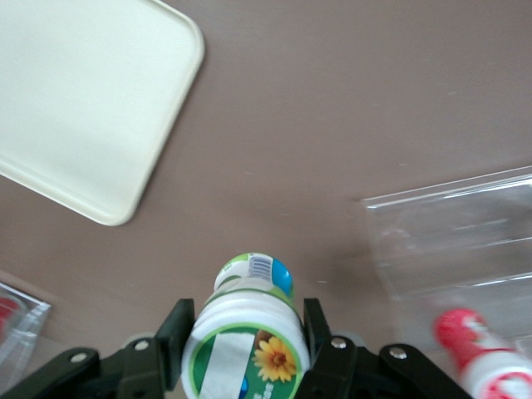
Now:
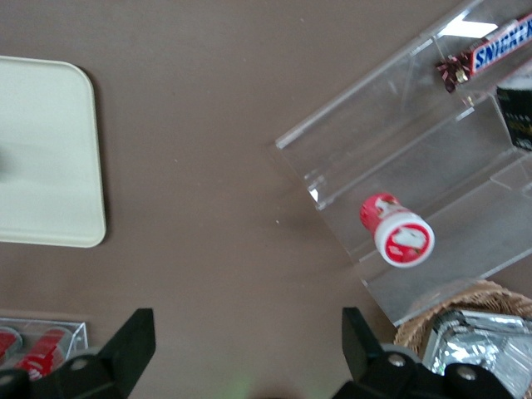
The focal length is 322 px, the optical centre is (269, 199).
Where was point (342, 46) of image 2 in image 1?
[478, 135]
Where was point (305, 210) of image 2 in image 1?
[357, 282]
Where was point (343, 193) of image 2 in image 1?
[404, 281]
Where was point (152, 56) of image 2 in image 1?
[282, 55]
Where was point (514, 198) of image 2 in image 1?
out of view
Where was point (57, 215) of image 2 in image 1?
[83, 173]
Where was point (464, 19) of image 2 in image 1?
out of view
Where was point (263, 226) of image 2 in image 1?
[305, 280]
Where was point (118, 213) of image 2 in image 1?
[154, 200]
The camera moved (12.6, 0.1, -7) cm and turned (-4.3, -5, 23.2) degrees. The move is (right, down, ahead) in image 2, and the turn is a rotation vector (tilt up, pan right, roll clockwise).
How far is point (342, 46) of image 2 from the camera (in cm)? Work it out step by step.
Same point in image 1: (478, 135)
Lens distortion: small
Without the rotation = (478, 135) rotated by (4.3, 5, -23.2) degrees = (474, 15)
Shift in x = 474 − 342 = 132 px
Pixels from centre = 474 − 269 = 205 px
Depth = (focal length × move right − pixels from centre × move ahead) / shift = (322 × 12.6 − 205 × (-7)) / 132 = (4057.2 − (-1435)) / 132 = 5492.2 / 132 = 41.6 cm
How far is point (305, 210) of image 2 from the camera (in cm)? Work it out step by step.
Same point in image 1: (357, 282)
Lens distortion: small
Without the rotation = (357, 282) rotated by (4.3, 5, -23.2) degrees = (408, 212)
Shift in x = 408 − 305 = 103 px
Pixels from centre = 408 − 269 = 139 px
Depth = (focal length × move right − pixels from centre × move ahead) / shift = (322 × 12.6 − 139 × (-7)) / 103 = (4057.2 − (-973)) / 103 = 5030.2 / 103 = 48.8 cm
